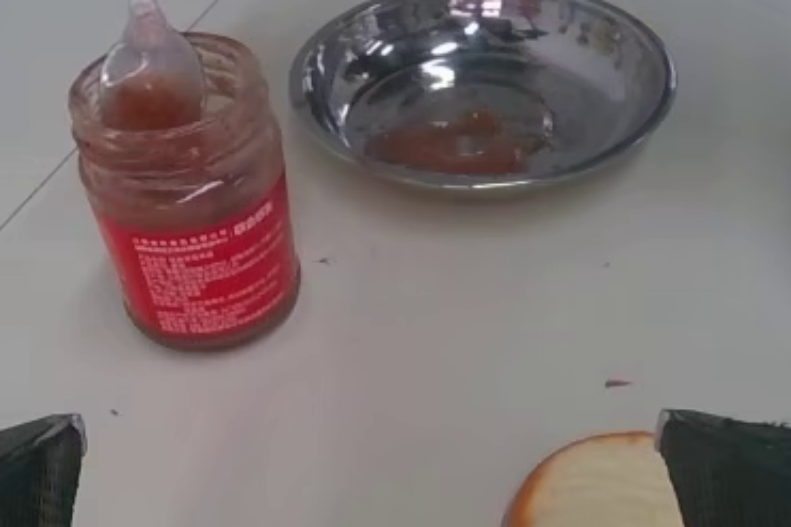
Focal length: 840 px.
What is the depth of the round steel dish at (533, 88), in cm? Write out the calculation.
Actual size ~ 13.7 cm
Endpoints: (291, 88), (674, 88)
Size in the image = 674 - 291 = 383 px
Distance from the camera = focal length * actual size / size in the image = 840 * 13.7 / 383 = 30.0 cm
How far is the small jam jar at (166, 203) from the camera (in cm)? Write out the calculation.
Actual size ~ 5.2 cm
Endpoints: (99, 223), (283, 169)
Size in the image = sqrt((283 - 99)**2 + (223 - 169)**2) = 192 px
Distance from the camera = focal length * actual size / size in the image = 840 * 5.2 / 192 = 22.8 cm
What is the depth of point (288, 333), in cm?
26.3
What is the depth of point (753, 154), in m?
0.296
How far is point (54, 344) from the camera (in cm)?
26.9
